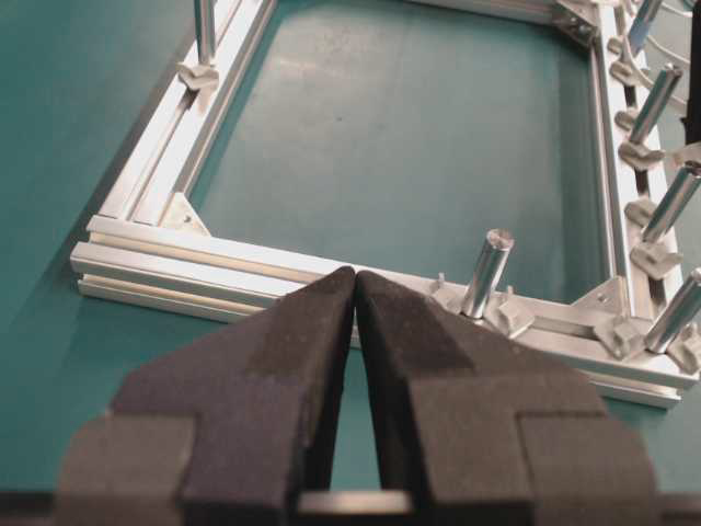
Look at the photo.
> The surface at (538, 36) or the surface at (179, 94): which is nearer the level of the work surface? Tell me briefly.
It's the surface at (538, 36).
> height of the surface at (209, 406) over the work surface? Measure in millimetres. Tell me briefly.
Its height is 241 millimeters.
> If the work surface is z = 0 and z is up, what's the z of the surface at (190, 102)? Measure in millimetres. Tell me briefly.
Its height is 19 millimeters.
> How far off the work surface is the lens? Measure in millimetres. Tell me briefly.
It's 299 millimeters up.
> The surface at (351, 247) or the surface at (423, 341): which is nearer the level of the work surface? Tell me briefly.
It's the surface at (351, 247).
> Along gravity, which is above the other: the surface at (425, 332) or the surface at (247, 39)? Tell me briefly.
The surface at (425, 332) is higher.
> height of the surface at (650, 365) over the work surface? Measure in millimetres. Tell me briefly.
Its height is 24 millimeters.
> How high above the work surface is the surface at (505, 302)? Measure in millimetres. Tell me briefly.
Its height is 28 millimeters.
